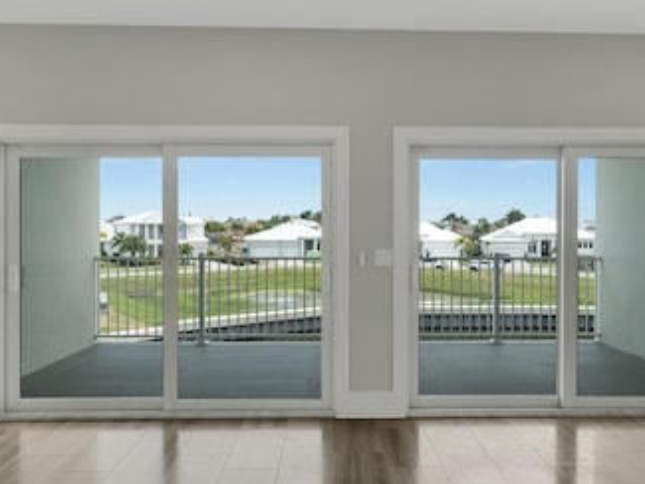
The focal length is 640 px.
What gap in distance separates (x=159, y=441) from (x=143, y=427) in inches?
15.0

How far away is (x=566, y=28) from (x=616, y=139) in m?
0.88

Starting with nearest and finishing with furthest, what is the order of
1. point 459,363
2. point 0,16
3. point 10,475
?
point 10,475, point 0,16, point 459,363

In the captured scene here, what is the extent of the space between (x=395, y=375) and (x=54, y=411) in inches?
100

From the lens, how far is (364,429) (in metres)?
4.37

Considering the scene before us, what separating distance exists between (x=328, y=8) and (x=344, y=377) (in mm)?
2554

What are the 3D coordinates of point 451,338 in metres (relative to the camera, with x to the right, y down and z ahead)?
(1.06, 0.79, 5.18)

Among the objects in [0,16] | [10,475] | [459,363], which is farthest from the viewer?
[459,363]

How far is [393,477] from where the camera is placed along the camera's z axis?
3422mm

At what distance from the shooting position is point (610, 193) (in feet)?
16.0

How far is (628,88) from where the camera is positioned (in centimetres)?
474

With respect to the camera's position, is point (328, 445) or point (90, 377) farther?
point (90, 377)

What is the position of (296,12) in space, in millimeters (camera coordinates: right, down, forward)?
(-167, -1531, 4400)

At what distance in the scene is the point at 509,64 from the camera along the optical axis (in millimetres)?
4755

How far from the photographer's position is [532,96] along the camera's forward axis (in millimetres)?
4751

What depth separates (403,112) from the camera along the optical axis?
4742mm

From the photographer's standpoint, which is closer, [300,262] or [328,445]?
[328,445]

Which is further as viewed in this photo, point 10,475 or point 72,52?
point 72,52

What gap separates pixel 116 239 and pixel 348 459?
2427mm

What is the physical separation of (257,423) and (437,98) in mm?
2698

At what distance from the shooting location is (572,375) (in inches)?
188

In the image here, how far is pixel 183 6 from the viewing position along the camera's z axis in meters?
4.32

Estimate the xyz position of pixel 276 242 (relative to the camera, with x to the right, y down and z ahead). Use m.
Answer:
(-0.34, 0.01, 4.87)
